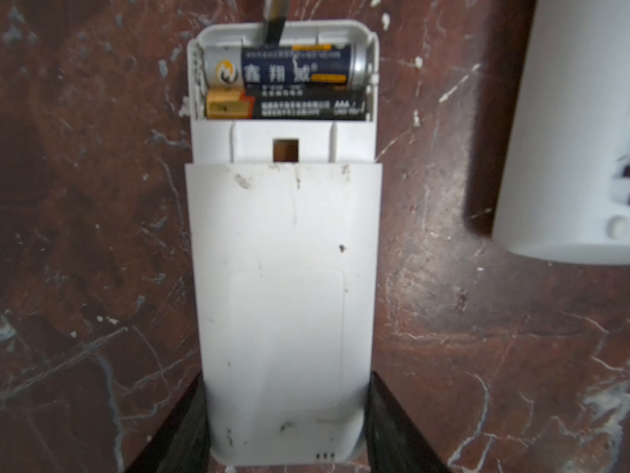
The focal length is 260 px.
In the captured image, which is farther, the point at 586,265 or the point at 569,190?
the point at 586,265

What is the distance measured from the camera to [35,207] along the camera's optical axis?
0.299 feet

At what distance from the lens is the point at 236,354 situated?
0.075 m

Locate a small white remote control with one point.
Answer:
[282,266]

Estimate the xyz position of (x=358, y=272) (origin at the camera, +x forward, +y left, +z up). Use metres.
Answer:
(0.074, -0.012, -0.009)

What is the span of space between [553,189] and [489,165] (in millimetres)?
19

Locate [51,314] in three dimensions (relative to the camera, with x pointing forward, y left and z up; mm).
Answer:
(102, 112, -31)

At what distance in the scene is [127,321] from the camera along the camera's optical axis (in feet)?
0.338

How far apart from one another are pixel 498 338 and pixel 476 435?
0.141 ft

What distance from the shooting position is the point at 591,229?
7.2cm

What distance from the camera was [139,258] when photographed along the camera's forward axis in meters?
0.096

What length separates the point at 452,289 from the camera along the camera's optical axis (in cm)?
10.0

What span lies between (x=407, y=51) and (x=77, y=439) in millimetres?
206

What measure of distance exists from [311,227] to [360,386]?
0.050 m

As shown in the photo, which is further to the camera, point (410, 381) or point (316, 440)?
point (410, 381)

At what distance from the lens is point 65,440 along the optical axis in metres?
0.119

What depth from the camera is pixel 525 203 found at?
0.257ft
